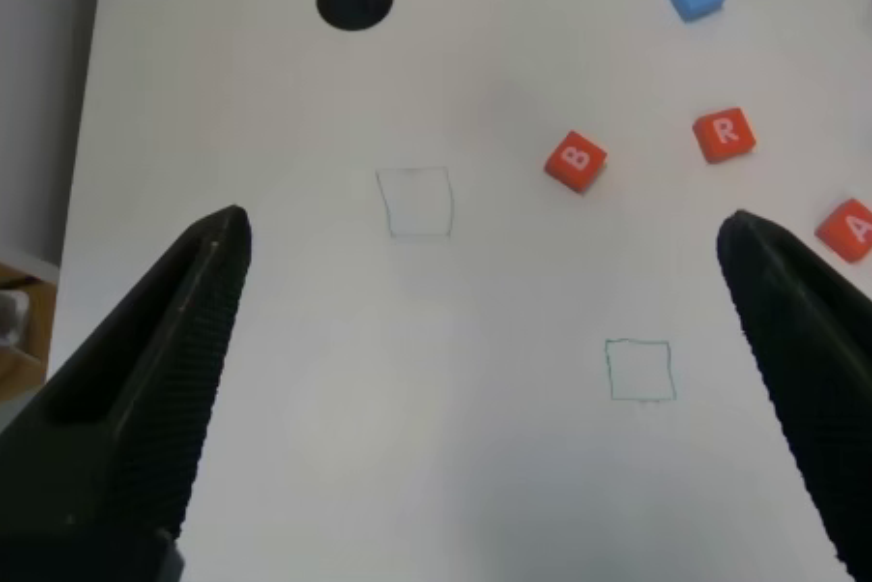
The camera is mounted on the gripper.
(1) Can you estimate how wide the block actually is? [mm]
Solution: About 33 millimeters.
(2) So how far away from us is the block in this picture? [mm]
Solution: About 398 millimeters.
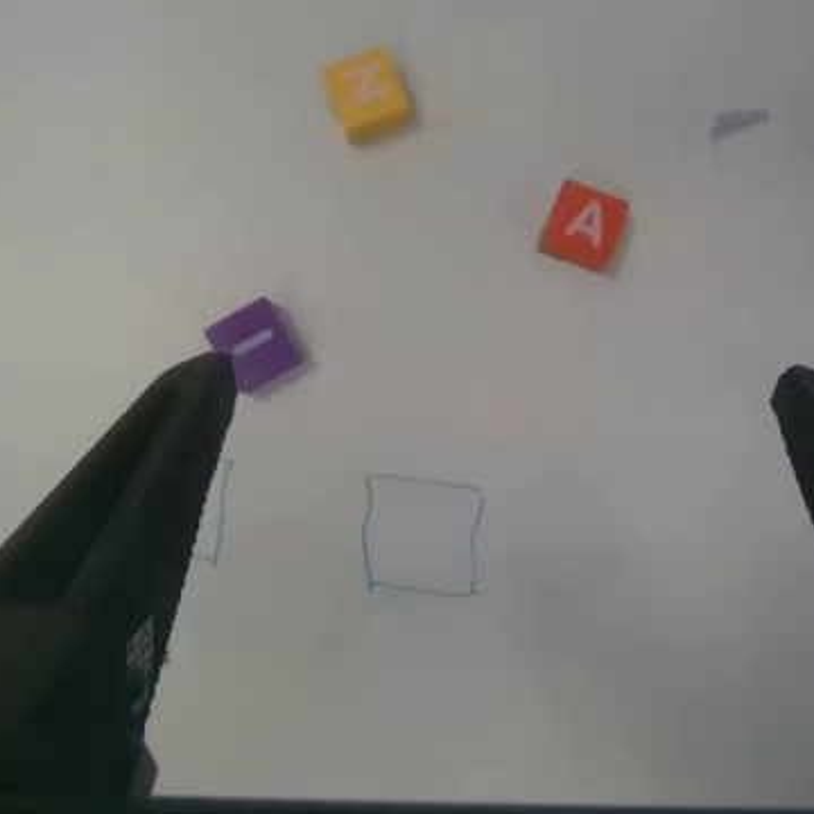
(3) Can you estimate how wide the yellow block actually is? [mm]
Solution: About 33 millimeters.
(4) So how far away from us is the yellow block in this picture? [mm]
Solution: About 310 millimeters.
